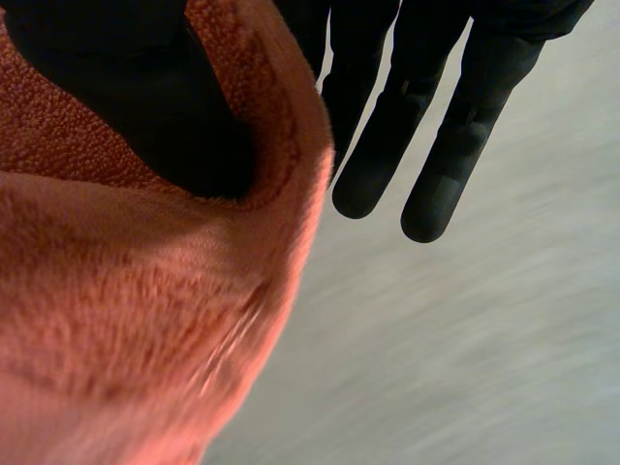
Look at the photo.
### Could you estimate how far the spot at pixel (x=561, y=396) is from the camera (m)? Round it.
About 0.53 m.

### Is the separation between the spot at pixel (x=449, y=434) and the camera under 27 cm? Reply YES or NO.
NO.

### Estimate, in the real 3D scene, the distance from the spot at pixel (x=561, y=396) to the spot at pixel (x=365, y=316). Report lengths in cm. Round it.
About 30 cm.

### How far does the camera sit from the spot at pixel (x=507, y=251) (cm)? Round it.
About 54 cm.

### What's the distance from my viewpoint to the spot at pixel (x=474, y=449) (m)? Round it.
About 0.51 m.

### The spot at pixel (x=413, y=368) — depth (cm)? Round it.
About 51 cm.

